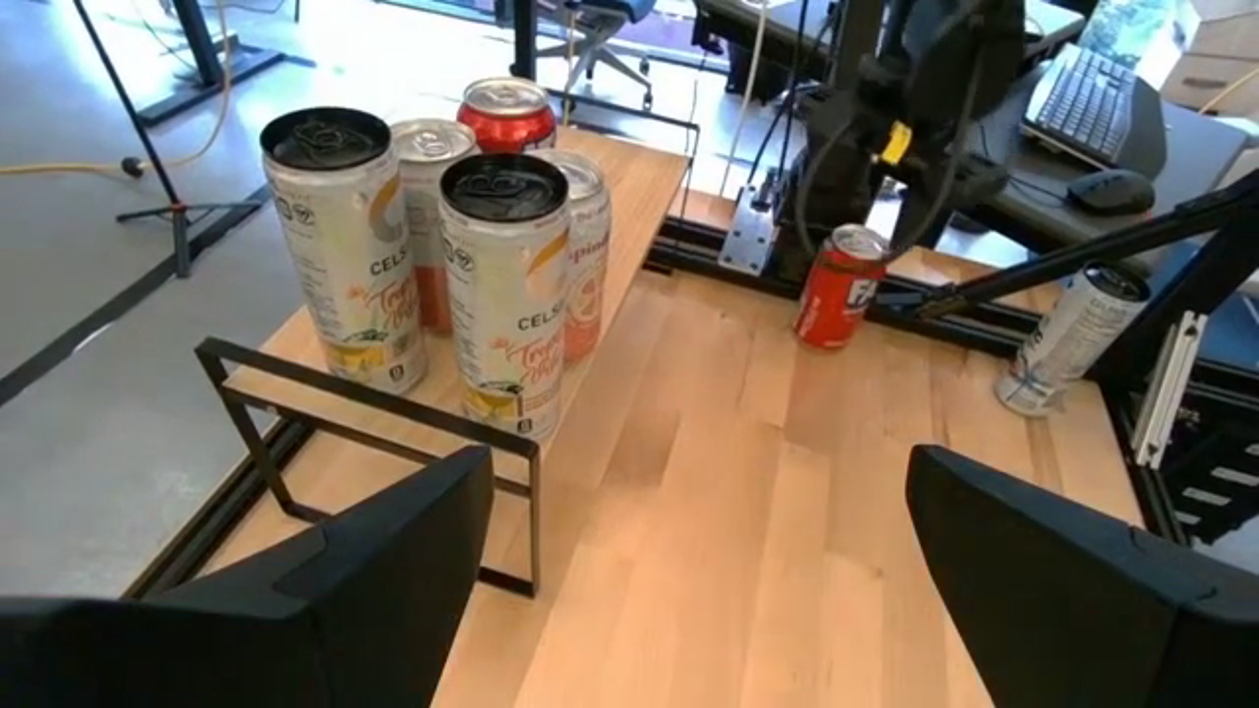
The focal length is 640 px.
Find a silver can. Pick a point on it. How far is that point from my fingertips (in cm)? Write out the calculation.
Where the fingertips would meet: pixel (694, 472), depth ≈ 11.0 cm
Silver can: pixel (1104, 297), depth ≈ 53.2 cm
Ahead = object depth − fingertip depth = 53.2 − 11.0 = 42.2 cm
Right of the fingertips ≈ 38.6 cm
Down from the fingertips ≈ -7.2 cm
Total distance = √(ahead² + right² + down²) = √(42.2² + 38.6² + (-7.2)²) = 57.6 cm
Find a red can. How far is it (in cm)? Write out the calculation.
Position in the image: (840, 284)
Edges: (814, 344), (866, 229)
Apparent size = √((866 − 814)² + (344 − 229)²) = 126 px
Real size ≈ 12.5 cm
Distance = focal length × real size / apparent size = 640 × 12.5 / 126 = 63.5 cm
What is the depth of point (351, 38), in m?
3.17
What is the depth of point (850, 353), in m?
0.67
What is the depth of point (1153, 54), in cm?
270.4
